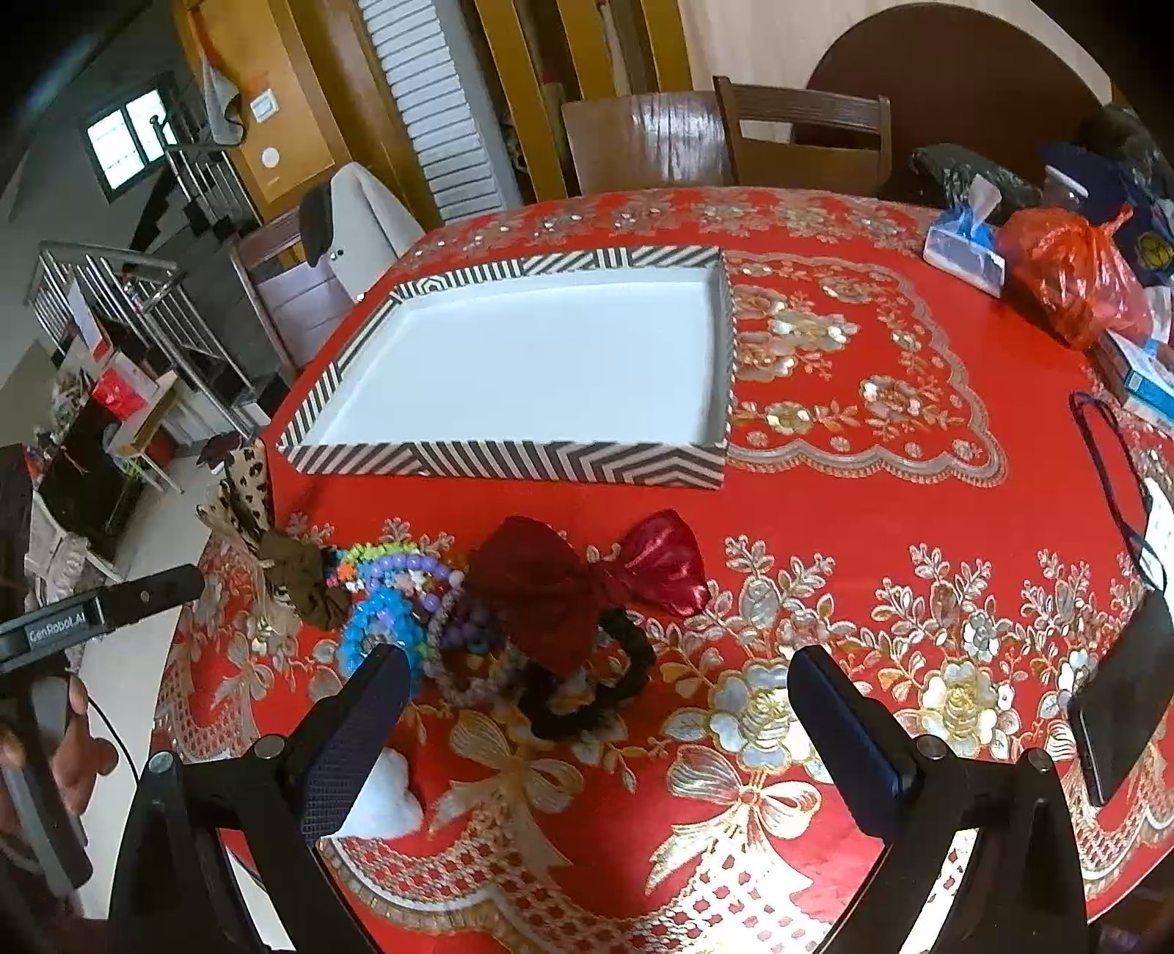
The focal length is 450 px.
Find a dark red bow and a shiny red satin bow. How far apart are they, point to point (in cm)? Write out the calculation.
Dark red bow: pixel (543, 587), depth ≈ 19.2 cm
Shiny red satin bow: pixel (660, 557), depth ≈ 20.3 cm
Gap across the image ≈ 5.3 cm
Depth gap = 20.3 - 19.2 = 1.1 cm
Distance = sqrt(gap across the image^2 + depth gap^2) = sqrt(5.3^2 + 1.1^2) = 5.4 cm
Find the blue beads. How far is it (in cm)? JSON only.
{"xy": [382, 624], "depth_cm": 22.7}
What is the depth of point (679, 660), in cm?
19.5
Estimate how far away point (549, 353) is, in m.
0.326
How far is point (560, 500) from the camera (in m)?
0.253
